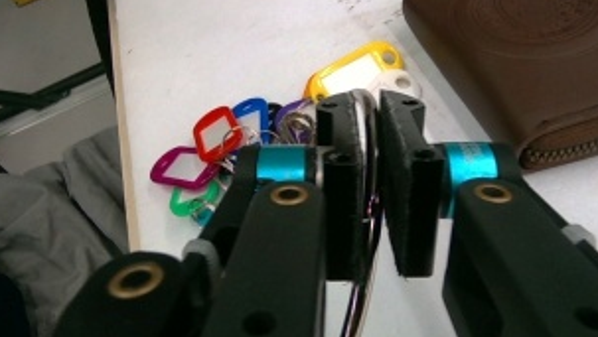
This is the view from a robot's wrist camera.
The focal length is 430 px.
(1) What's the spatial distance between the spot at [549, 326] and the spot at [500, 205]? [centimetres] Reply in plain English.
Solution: That's roughly 2.6 centimeters.
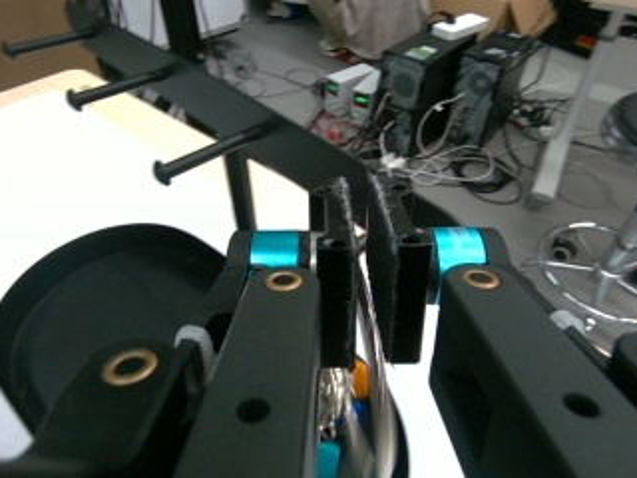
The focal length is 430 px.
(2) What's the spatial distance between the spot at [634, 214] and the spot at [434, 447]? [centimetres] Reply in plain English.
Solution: That's roughly 90.2 centimeters.
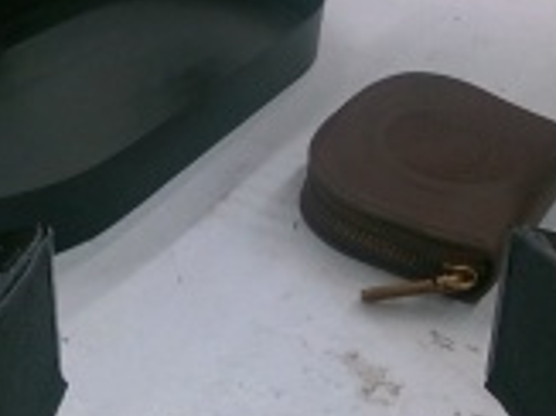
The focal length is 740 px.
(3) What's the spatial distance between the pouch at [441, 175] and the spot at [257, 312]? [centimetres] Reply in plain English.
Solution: That's roughly 8.4 centimeters.
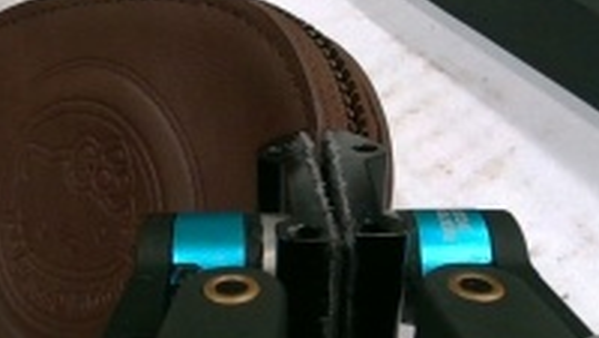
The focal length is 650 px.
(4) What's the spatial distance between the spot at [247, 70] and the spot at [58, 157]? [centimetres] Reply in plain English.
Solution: That's roughly 4.7 centimeters.
